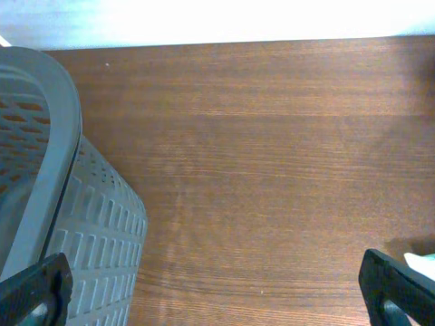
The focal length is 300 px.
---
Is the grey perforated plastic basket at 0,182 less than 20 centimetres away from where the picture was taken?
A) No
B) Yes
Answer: A)
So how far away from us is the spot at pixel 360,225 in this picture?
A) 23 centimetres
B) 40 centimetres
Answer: B)
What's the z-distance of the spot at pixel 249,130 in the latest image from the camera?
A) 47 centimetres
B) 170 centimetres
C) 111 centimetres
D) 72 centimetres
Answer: A)
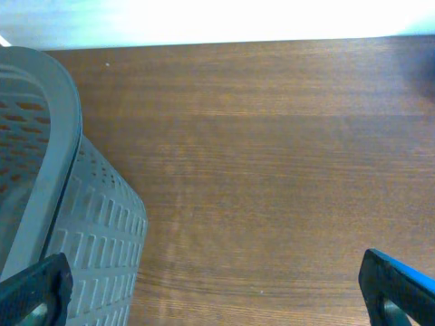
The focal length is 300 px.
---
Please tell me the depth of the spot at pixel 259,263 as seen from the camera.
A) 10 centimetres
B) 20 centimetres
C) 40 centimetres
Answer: C)
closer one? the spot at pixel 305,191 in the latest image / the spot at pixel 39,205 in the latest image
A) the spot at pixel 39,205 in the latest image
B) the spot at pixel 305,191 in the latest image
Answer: A)
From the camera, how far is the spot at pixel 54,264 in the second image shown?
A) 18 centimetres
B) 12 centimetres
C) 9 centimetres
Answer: C)
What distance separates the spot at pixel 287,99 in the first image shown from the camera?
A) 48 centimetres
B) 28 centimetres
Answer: A)
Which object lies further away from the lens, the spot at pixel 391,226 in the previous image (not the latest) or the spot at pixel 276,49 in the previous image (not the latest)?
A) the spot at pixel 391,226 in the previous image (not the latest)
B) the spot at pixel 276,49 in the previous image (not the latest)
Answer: B)
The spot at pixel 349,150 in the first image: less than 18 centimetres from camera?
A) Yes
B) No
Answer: B)
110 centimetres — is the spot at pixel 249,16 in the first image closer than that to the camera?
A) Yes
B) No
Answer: A)
